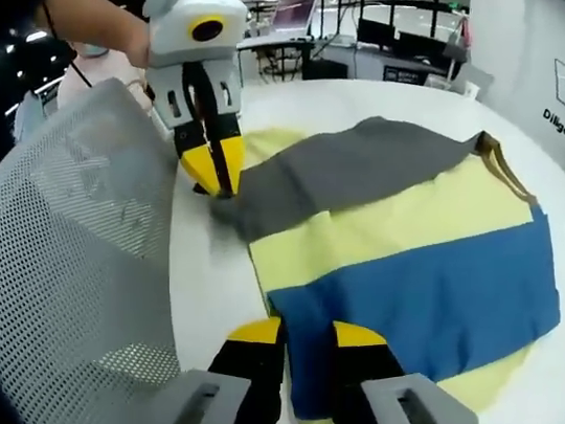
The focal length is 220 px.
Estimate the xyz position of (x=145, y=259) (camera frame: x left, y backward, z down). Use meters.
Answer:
(0.115, -0.158, 0.038)

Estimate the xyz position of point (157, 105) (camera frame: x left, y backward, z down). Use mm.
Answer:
(99, -139, -84)

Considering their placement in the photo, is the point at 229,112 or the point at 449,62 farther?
the point at 449,62

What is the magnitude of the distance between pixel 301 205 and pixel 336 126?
185 mm

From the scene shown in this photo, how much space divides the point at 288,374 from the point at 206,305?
7.0 centimetres

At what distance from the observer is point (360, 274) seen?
13.4cm

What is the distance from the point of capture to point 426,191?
0.652ft

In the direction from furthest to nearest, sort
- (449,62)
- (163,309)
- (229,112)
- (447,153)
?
(449,62) > (447,153) > (229,112) > (163,309)

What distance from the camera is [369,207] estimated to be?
0.611ft

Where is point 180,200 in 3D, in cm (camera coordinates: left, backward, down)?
(10.6, -21.3, -1.2)

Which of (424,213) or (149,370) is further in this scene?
(424,213)

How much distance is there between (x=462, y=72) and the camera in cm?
134.4

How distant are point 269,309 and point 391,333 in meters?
0.08

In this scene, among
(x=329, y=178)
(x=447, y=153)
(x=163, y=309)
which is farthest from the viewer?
(x=447, y=153)

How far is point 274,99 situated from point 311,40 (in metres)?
0.35

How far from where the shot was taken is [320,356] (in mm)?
107

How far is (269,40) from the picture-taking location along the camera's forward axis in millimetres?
519

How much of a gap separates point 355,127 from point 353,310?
10.26 inches

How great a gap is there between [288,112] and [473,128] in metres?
0.45

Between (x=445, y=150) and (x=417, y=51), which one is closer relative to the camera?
(x=445, y=150)

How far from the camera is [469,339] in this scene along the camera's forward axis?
3.57 inches

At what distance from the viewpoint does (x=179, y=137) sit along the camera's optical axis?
152mm

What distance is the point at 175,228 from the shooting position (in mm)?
185
